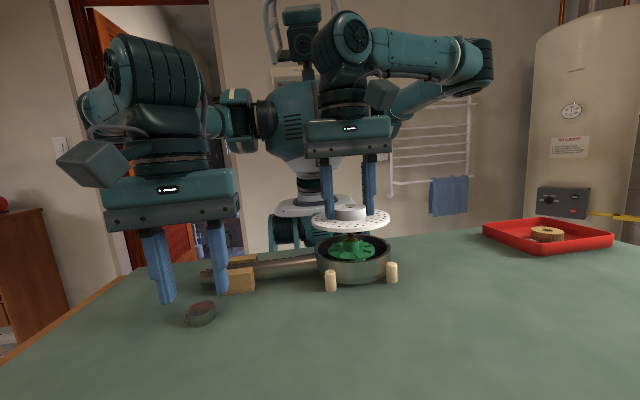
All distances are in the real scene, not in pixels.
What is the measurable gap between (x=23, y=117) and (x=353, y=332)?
2.136 metres

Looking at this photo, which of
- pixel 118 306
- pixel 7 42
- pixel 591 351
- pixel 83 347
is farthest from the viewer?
pixel 7 42

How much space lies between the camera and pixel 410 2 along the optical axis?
1511mm

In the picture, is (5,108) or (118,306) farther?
(5,108)

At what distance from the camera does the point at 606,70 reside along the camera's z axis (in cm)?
118.3

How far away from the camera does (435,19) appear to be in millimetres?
1546

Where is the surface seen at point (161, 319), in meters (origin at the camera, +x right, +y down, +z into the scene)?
(-0.180, 0.135, 0.278)

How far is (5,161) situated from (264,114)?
181.4cm

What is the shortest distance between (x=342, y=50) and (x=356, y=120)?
7.9cm

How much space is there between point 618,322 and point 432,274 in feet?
0.525

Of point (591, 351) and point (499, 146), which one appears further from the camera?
point (499, 146)

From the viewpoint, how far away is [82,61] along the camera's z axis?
4.753ft

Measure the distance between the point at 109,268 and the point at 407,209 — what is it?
2024mm

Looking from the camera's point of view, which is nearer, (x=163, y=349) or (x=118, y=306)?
(x=163, y=349)

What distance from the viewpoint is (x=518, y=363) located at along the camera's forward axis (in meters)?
0.188

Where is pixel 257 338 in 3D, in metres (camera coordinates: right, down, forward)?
(-0.060, 0.134, 0.236)

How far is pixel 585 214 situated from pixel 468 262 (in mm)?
1477

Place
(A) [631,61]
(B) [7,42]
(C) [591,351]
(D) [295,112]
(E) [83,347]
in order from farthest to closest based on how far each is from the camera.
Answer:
1. (B) [7,42]
2. (A) [631,61]
3. (D) [295,112]
4. (E) [83,347]
5. (C) [591,351]

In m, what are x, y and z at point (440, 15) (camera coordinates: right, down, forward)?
(0.760, -1.164, 1.545)

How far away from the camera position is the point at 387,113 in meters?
0.679

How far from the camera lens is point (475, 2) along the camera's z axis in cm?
155.6

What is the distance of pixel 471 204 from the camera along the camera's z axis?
5.907 feet

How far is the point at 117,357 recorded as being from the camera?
8.92 inches
